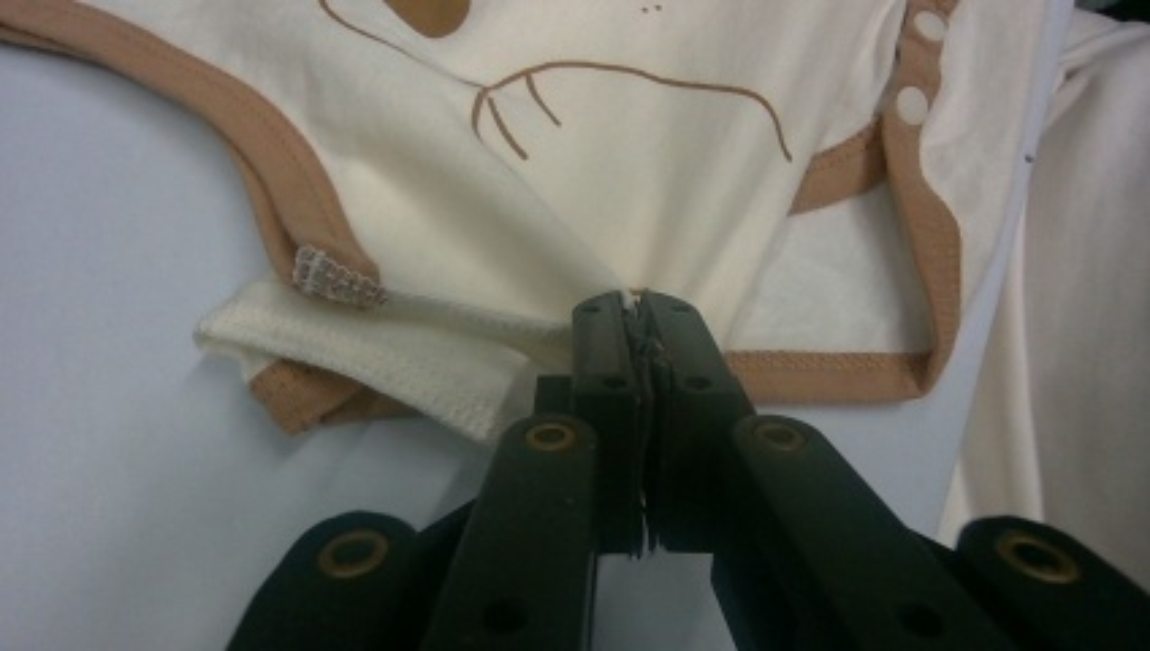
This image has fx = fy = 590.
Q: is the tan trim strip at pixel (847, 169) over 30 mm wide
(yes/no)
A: no
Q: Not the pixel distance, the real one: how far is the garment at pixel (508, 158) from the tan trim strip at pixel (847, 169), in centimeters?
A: It's about 7.6 cm.
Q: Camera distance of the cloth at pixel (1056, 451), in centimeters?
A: The depth is 14.0 cm.
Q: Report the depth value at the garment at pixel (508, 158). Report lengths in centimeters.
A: Approximately 12.2 cm.
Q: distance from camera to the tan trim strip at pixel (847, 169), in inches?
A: Looks like 5.2 in.
